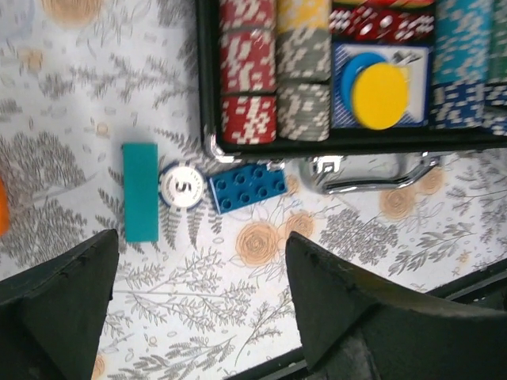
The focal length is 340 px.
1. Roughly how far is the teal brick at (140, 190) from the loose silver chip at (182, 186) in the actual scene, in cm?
3.5 centimeters.
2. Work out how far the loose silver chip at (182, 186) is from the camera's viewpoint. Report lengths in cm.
27.3 centimeters.
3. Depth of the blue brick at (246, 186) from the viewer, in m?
0.278 meters.
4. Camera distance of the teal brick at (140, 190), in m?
0.256 meters.
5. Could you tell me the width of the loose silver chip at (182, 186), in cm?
3.8 centimeters.
